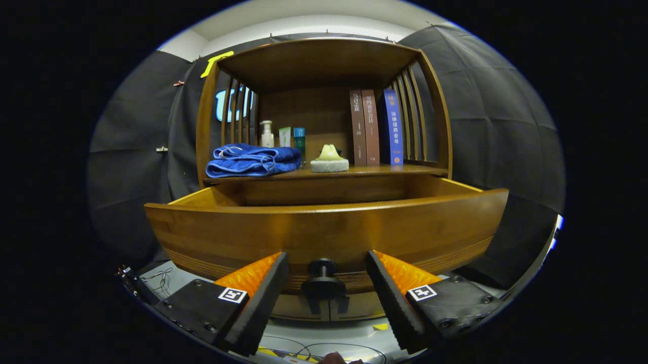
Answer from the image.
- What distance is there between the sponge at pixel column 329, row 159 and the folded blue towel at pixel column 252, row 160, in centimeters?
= 14.4
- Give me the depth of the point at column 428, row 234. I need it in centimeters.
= 13.8
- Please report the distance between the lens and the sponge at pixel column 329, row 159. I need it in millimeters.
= 290
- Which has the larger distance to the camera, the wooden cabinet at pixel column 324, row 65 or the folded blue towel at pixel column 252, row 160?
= wooden cabinet
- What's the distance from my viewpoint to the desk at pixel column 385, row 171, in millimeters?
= 287
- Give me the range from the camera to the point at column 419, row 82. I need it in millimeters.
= 706
